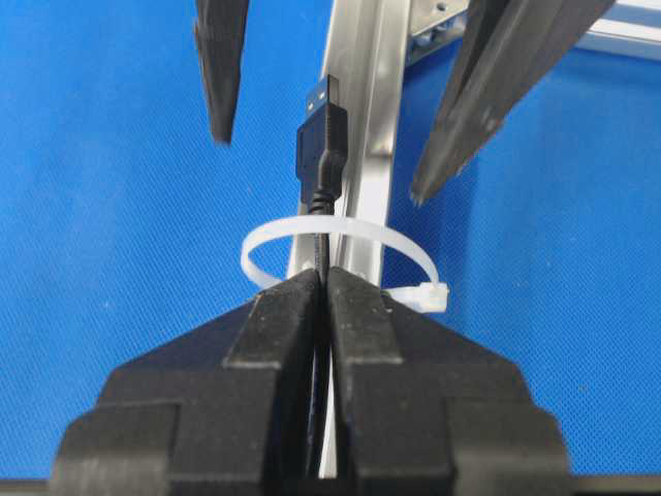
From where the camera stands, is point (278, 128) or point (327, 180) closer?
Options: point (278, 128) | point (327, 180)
point (327, 180)
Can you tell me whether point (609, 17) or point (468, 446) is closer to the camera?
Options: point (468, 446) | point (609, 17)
point (468, 446)
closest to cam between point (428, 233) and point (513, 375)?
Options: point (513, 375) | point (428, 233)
point (513, 375)
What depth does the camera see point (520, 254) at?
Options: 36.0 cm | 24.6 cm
24.6 cm
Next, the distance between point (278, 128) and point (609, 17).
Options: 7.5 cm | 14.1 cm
14.1 cm
